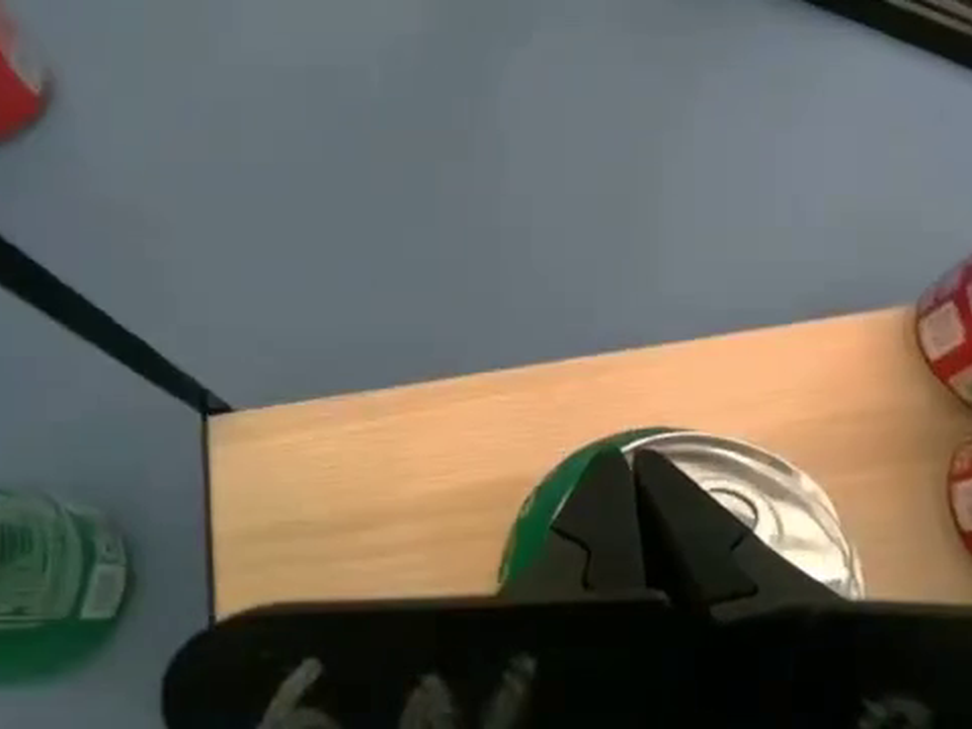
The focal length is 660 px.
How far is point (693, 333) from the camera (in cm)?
31.2
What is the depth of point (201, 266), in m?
0.289
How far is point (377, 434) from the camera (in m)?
0.230
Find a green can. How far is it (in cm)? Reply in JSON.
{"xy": [23, 555], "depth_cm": 18.2}
